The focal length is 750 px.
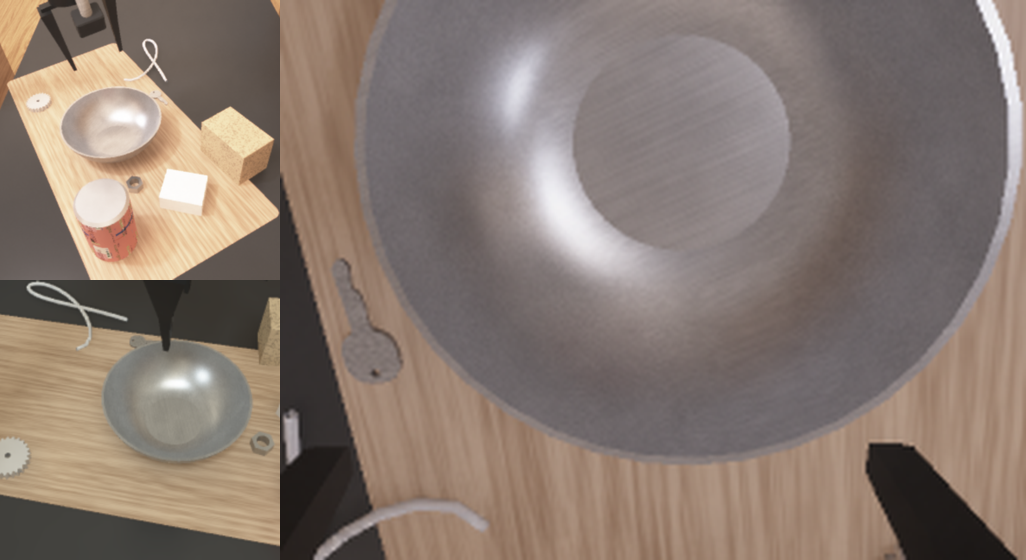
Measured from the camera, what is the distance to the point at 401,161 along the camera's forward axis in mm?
228

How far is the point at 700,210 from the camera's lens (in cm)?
27.1

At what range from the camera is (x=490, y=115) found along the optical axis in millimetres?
249

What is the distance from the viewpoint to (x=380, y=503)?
0.33 metres

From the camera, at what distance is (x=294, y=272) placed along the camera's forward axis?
29.6 centimetres

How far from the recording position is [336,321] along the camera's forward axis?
0.990ft

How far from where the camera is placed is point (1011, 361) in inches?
11.36

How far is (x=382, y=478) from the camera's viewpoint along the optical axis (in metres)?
0.33

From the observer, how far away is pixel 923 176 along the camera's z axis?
234 millimetres
